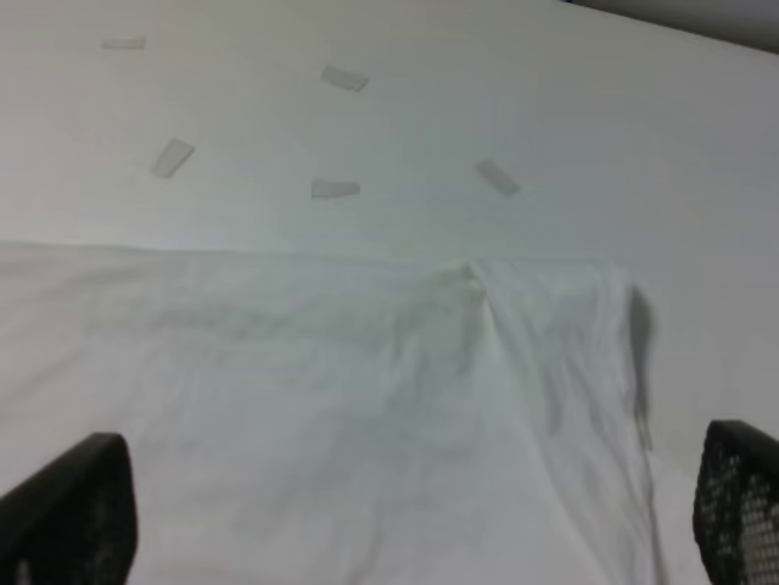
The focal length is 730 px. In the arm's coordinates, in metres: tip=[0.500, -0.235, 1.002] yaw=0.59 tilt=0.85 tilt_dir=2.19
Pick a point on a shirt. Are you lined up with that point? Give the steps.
Shirt: at (364, 402)
Where the gripper would land if lowered vertically: below the picture
Error right in the picture ≈ -0.027 m
Error up in the picture ≈ 0.101 m
Picture right, in the arm's axes = (cos(yaw), sin(yaw)) = (cos(0.59), sin(0.59)) = (0.831, 0.556)
Picture up, in the arm's axes = (-sin(yaw), cos(yaw)) = (-0.556, 0.831)
Move = error right × picture right + error up × picture up = -0.027 × (0.831, 0.556) + 0.101 × (-0.556, 0.831) = (-0.079, 0.069) m
Goal = tip + move = (0.500, -0.235) + (-0.079, 0.069) = (0.421, -0.166) m
Distance to move = √((-0.079)² + 0.069²) = 0.105 m
Lined up (within 0.02 m)? 0.105 ≥ 0.02, so no
